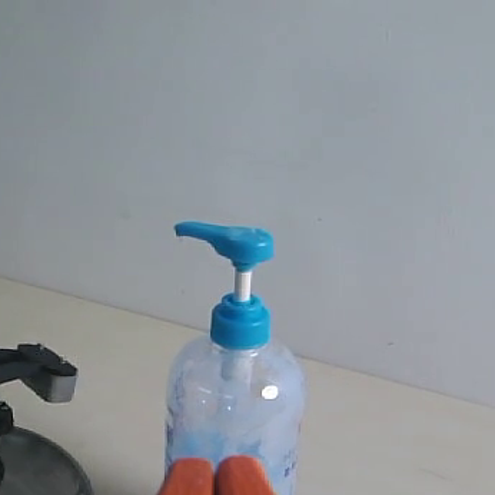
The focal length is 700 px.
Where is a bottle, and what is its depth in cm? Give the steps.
Position in the image: (233, 415)
Opposite edges: (175, 361), (301, 367)
Size in pixels = √((301 - 175)² + (367 - 361)²) = 126 px
True size ≈ 7.8 cm
Depth = focal length × true size / size in pixels = 700 × 7.8 / 126 = 43.3 cm
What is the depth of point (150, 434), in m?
0.67
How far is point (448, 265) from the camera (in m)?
0.69
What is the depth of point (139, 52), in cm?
73.8
